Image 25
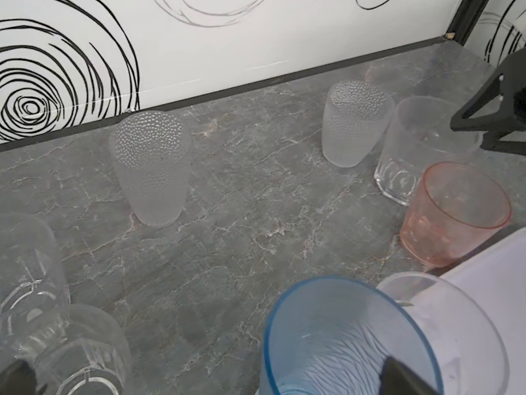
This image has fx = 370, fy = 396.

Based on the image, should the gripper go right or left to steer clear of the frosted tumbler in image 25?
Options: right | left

right

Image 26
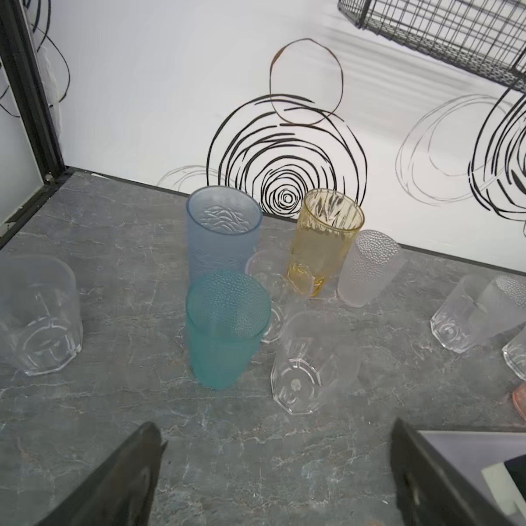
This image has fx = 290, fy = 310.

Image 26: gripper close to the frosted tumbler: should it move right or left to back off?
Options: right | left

left

